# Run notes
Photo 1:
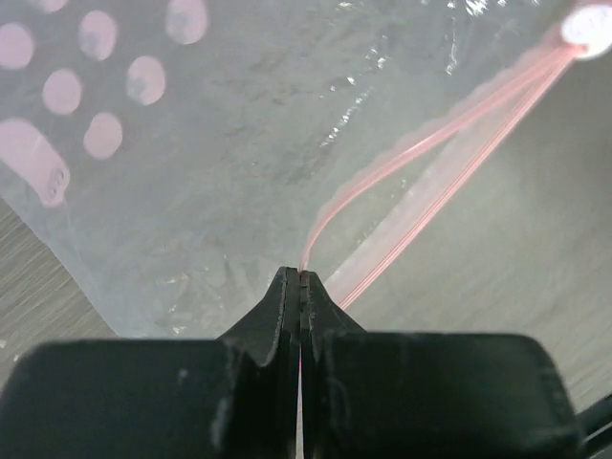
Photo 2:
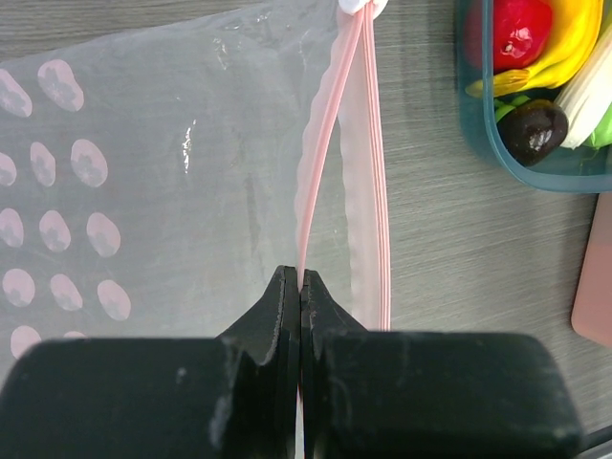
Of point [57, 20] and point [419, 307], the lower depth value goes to point [57, 20].
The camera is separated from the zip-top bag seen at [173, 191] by 12.5 in.
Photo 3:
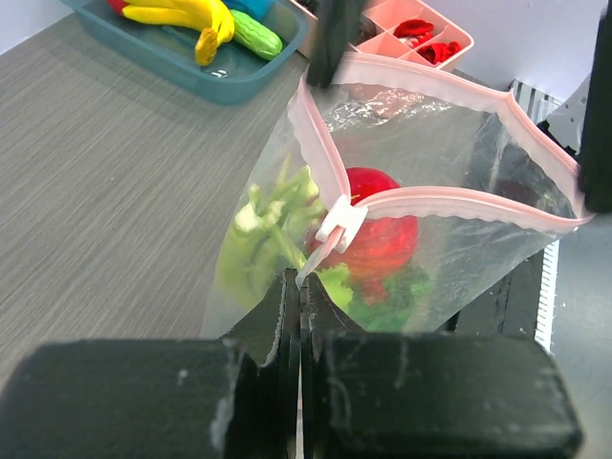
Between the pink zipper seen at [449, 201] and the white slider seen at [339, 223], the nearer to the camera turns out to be the white slider.
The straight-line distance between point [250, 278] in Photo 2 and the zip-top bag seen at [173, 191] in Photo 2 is 4.0 in.
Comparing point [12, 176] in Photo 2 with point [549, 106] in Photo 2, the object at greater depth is point [549, 106] in Photo 2.
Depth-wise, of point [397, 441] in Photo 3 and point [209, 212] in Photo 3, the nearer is point [397, 441] in Photo 3.
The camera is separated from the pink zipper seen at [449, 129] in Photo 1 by 9.9 in.
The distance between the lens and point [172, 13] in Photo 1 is 9.3 in.
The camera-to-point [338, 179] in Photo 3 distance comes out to 4.9 in.
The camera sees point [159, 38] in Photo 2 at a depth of 11.9 in.
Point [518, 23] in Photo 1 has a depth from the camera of 9.5 in.
